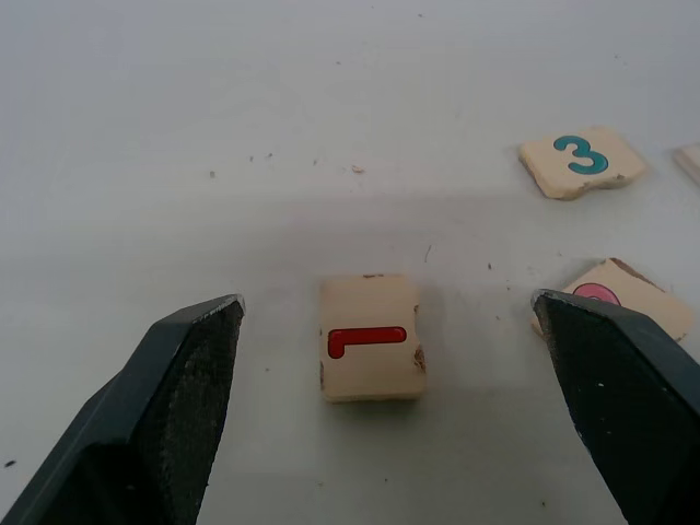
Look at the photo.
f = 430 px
> what is distance of pixel (444,123) to the camera
Answer in a sentence.
The distance from the camera to pixel (444,123) comes out to 0.169 m.
> Depth of pixel (455,193) from the viewer? Answer in a sentence.
Relative to the camera, pixel (455,193) sits at a depth of 0.148 m.
> What's the distance between pixel (455,193) and pixel (439,225)? Answer in a sentence.
distance from pixel (455,193) to pixel (439,225) is roughly 0.016 m
> How far is pixel (524,193) from where the picture was taken? Answer in a sentence.
The distance from the camera to pixel (524,193) comes out to 0.146 m.
> Can you tell if pixel (300,405) is more than 0.16 m away from the camera? (yes/no)
No.
